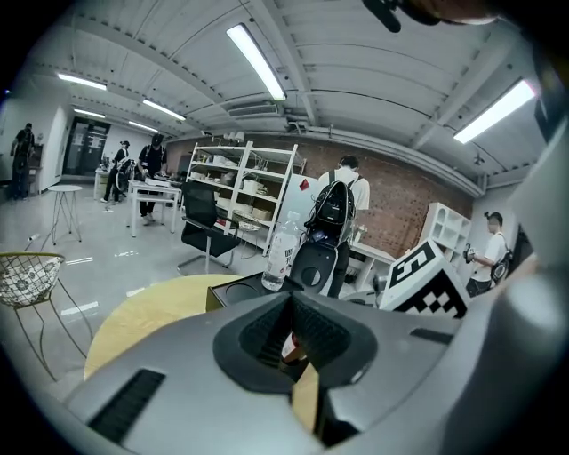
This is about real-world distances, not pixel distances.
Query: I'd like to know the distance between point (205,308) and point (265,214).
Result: 2.04 metres.
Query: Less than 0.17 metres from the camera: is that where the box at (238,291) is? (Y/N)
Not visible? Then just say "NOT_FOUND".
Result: N.
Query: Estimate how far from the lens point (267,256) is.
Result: 2.39 metres.
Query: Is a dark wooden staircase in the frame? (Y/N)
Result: N.
